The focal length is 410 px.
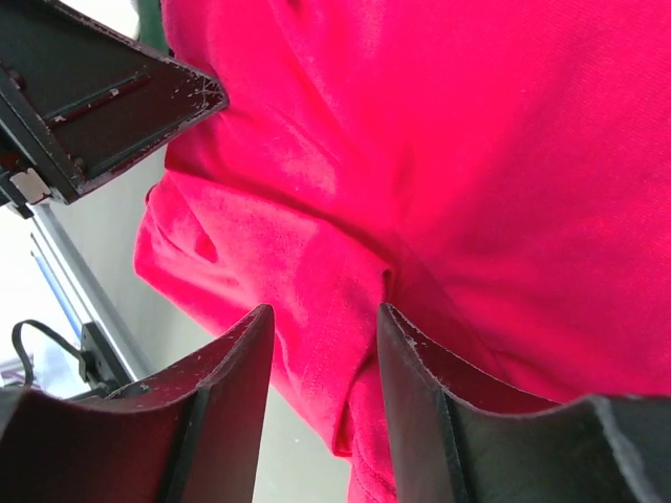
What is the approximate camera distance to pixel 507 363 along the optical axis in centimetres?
12.8

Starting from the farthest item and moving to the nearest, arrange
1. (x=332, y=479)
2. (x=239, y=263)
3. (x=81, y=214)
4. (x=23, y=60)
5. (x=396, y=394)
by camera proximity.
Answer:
1. (x=81, y=214)
2. (x=332, y=479)
3. (x=239, y=263)
4. (x=23, y=60)
5. (x=396, y=394)

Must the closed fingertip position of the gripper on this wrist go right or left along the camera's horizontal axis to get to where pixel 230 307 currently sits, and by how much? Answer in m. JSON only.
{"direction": "left", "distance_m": 0.051}

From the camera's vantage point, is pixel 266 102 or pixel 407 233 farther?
pixel 266 102

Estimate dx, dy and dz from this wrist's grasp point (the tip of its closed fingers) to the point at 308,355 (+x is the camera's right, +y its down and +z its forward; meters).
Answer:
(-0.007, 0.021, 0.018)

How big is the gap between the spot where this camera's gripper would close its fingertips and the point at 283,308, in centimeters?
3.0

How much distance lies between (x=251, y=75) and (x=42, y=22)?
71 millimetres

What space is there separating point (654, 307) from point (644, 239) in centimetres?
1.7

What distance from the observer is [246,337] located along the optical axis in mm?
106

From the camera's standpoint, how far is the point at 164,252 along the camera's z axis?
218 millimetres

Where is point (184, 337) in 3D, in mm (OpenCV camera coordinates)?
(-106, 58, 286)

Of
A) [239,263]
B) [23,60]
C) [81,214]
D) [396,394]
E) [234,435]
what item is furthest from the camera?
[81,214]

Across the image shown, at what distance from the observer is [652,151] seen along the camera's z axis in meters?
0.09

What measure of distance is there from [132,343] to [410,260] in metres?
0.30

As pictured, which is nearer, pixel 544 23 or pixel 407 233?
pixel 544 23

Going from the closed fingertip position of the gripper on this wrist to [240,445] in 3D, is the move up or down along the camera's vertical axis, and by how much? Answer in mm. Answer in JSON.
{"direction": "down", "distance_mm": 23}

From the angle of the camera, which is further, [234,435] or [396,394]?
[396,394]

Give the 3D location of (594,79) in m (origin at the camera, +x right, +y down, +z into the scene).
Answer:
(0.063, -0.042, 0.098)

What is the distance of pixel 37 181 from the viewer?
0.446 feet

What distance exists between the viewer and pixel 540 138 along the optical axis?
0.353 ft

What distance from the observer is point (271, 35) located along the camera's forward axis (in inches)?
6.16

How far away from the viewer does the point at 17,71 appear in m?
0.13

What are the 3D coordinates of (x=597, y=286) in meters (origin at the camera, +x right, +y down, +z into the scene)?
(0.067, 0.008, 0.105)

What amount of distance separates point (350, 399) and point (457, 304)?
0.192 feet

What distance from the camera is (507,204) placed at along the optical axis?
117 mm

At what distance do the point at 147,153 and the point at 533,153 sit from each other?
13.8cm

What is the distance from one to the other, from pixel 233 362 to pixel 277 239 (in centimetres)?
8.5
